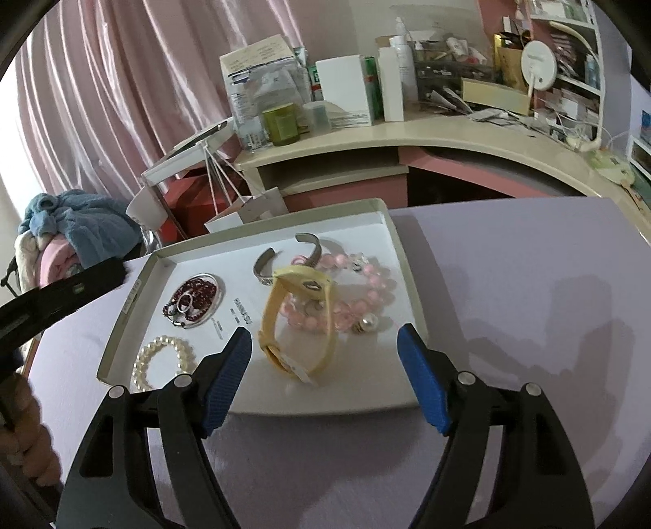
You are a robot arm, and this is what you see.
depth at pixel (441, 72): 54.8 cm
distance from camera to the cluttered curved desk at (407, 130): 48.6 cm
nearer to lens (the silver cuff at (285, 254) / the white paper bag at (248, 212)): the silver cuff
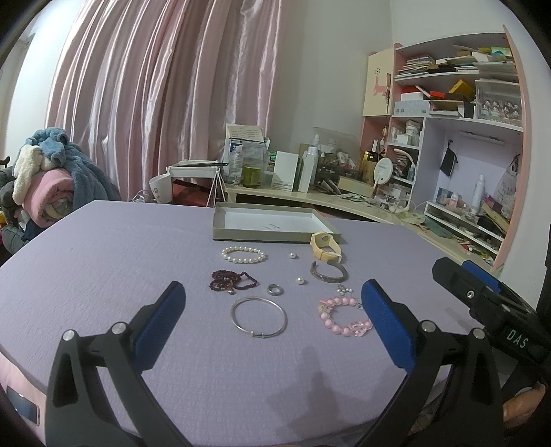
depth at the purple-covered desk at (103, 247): 31.3 cm
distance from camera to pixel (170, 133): 104.3 cm
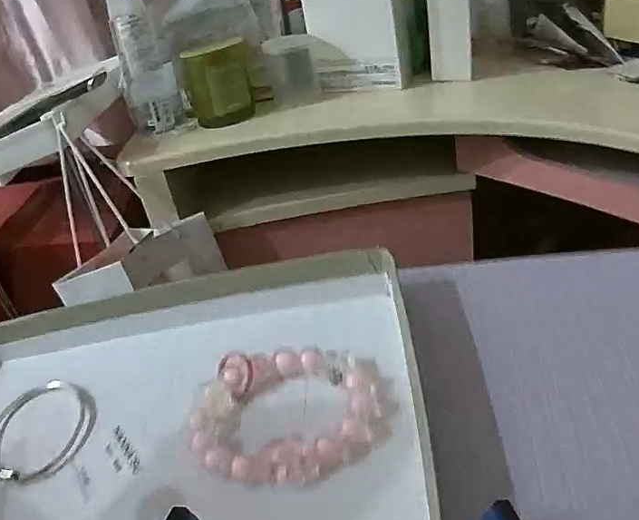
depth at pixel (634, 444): 19.9 cm
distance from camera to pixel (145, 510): 21.8 cm
